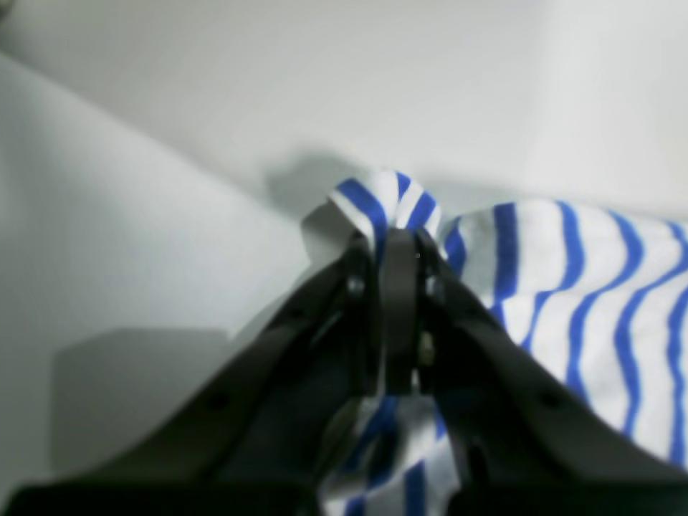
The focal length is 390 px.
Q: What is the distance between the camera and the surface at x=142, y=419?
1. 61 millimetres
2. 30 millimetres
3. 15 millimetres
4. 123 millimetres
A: 4
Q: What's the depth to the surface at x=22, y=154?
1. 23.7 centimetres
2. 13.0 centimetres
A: 2
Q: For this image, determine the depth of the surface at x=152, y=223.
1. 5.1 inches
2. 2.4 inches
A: 1
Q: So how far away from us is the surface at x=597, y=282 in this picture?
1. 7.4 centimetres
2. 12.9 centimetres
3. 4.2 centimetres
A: 2
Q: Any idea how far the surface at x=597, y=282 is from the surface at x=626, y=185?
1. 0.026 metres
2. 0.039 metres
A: 2
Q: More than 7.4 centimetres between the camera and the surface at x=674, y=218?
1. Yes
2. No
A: 1
